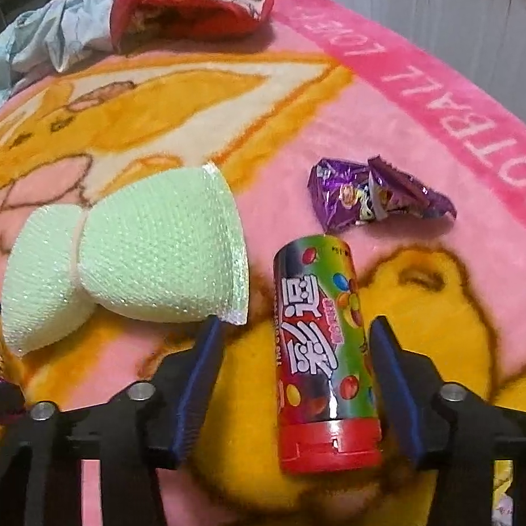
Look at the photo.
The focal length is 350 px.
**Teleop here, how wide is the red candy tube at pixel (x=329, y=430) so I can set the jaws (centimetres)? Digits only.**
3.1

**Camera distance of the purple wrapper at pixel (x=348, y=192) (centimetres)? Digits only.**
17.7

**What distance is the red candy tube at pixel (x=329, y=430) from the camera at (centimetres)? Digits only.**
9.3

